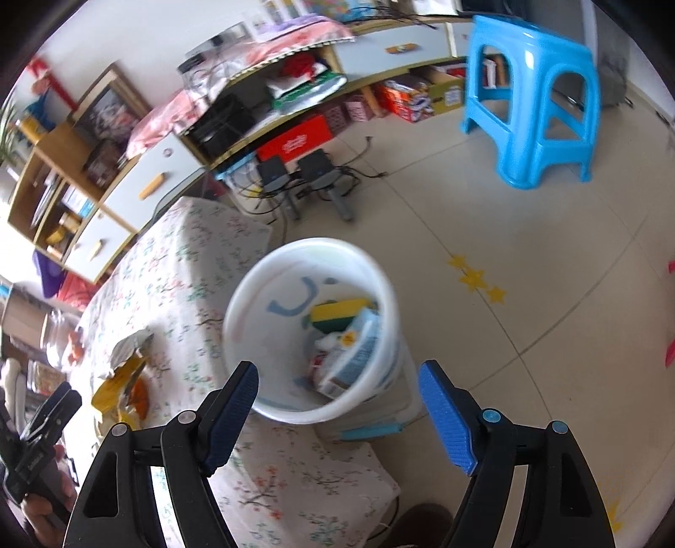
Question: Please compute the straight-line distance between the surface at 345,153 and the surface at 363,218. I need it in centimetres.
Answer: around 34 centimetres

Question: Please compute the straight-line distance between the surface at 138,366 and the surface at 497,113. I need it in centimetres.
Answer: around 119 centimetres

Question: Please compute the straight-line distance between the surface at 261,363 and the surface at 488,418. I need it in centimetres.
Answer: around 28 centimetres

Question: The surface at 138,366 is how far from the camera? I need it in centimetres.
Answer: around 26 centimetres

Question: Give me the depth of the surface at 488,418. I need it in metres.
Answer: around 0.07 metres

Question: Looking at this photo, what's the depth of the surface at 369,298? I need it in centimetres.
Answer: around 34 centimetres

